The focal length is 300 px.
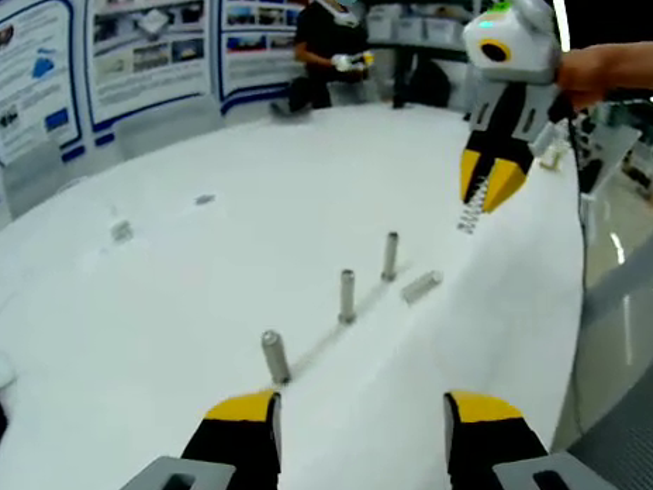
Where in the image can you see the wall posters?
(142, 24)

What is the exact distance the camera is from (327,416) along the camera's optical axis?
0.661 feet

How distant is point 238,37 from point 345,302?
94.77 inches

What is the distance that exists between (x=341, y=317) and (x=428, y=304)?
0.310 ft

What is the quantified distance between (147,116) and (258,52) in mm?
1643

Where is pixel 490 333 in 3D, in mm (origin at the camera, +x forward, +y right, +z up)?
(258, 163, -88)

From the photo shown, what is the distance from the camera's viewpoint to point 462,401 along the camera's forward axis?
0.083 m

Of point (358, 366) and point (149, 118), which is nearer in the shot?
point (358, 366)

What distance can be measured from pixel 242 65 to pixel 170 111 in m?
1.469

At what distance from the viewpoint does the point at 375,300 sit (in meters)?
0.304

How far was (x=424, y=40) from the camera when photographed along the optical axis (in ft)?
6.612

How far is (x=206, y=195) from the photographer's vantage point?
53.6cm

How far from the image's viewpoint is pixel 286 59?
2264mm

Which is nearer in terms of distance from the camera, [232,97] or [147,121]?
[147,121]

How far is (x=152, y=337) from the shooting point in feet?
0.857

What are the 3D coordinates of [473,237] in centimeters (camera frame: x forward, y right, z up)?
(40.3, 21.6, 1.3)

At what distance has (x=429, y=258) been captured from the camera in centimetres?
36.4

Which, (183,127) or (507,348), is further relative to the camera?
(183,127)
